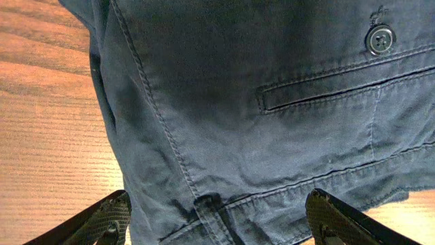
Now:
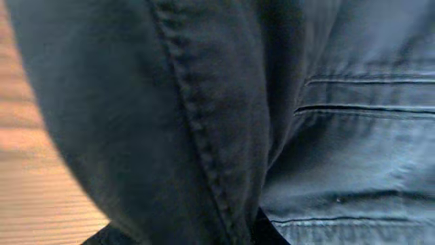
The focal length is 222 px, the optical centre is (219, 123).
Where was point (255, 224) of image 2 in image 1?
on the gripper
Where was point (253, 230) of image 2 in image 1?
on the gripper
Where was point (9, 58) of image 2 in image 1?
out of view
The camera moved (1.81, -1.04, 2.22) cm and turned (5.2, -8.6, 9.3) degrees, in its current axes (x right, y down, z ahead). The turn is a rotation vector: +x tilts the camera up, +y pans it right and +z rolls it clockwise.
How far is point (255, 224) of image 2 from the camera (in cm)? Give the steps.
Match in image 1: it moves with the camera, so can't triangulate
Depth ≈ 6.4 cm
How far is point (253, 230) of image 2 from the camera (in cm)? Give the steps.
Match in image 1: it moves with the camera, so can't triangulate
Depth ≈ 6.2 cm
